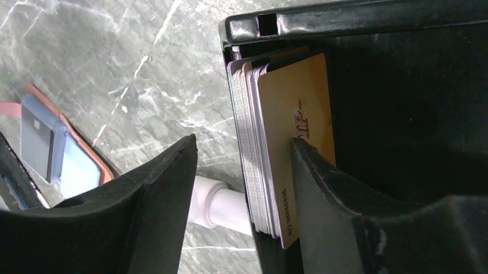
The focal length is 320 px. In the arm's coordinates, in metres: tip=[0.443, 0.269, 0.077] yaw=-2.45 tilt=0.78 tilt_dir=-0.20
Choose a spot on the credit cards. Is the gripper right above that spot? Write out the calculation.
Credit cards: at (252, 112)
Spot straight below the gripper: (296, 110)
Offset right in the picture: about 0.010 m, after correcting for the viewing angle (in raw pixels, the point is left of the landing spot)
Offset up in the picture: about 0.019 m
Picture right, in the arm's axes = (cos(yaw), sin(yaw)) = (cos(-2.45), sin(-2.45)) = (-0.770, -0.638)
Picture up, in the arm's axes = (-sin(yaw), cos(yaw)) = (0.638, -0.770)
Move = offset right * picture right + offset up * picture up = 0.010 * (-0.770, -0.638) + 0.019 * (0.638, -0.770) = (0.004, -0.021) m
Goal = tip + move = (0.443, 0.269) + (0.004, -0.021) = (0.447, 0.248) m
Distance to move = sqrt(0.004^2 + (-0.021)^2) = 0.021 m
Lined up (within 0.02 m)? 0.021 >= 0.02, so no
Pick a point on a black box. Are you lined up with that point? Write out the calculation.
Black box: at (418, 8)
Spot straight below the gripper: (296, 110)
Offset right in the picture: about 0.067 m
Offset up in the picture: about 0.060 m
Picture right, in the arm's axes = (cos(yaw), sin(yaw)) = (cos(-2.45), sin(-2.45)) = (-0.770, -0.638)
Picture up, in the arm's axes = (-sin(yaw), cos(yaw)) = (0.638, -0.770)
Move = offset right * picture right + offset up * picture up = 0.067 * (-0.770, -0.638) + 0.060 * (0.638, -0.770) = (-0.013, -0.089) m
Goal = tip + move = (0.443, 0.269) + (-0.013, -0.089) = (0.430, 0.180) m
Distance to move = sqrt((-0.013)^2 + (-0.089)^2) = 0.090 m
Lined up (within 0.02 m)? 0.090 >= 0.02, so no
